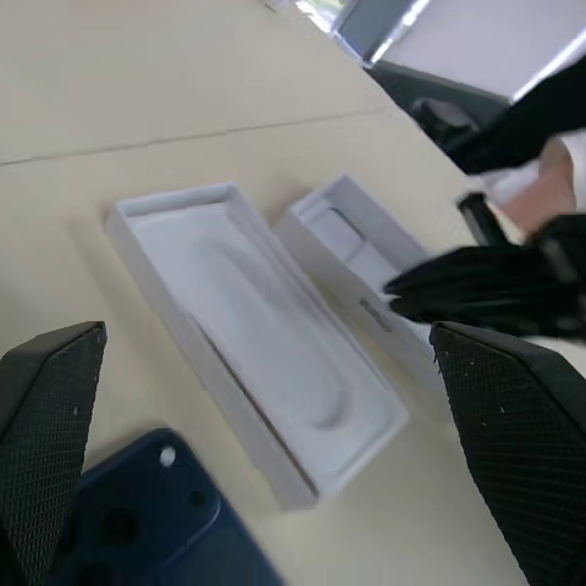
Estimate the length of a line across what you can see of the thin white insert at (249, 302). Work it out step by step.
Real span ≈ 17.9 cm
Opposite edges: (175, 206), (369, 457)
Apparent span = sqrt((369 - 175)^2 + (457 - 206)^2) = 317 px
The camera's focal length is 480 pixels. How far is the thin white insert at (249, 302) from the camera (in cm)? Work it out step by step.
Depth = focal length * real span / apparent span = 480 * 17.9 / 317 = 27.1 cm
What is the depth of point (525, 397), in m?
0.072
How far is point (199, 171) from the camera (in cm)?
32.3
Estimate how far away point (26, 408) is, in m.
0.066
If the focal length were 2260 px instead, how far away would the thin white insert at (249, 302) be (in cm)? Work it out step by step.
Depth = focal length * real span / apparent span = 2260 * 17.9 / 317 = 127.6 cm
